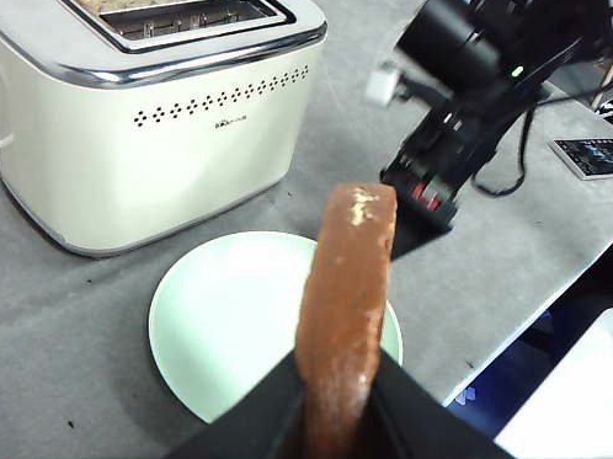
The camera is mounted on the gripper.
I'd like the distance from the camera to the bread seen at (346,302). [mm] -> ~104 millimetres
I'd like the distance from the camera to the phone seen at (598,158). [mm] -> ~808 millimetres
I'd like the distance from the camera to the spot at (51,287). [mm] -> ~443 millimetres
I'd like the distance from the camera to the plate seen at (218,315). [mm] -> ~452 millimetres
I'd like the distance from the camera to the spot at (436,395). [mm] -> ~455 millimetres
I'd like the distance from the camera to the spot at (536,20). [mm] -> ~400 millimetres
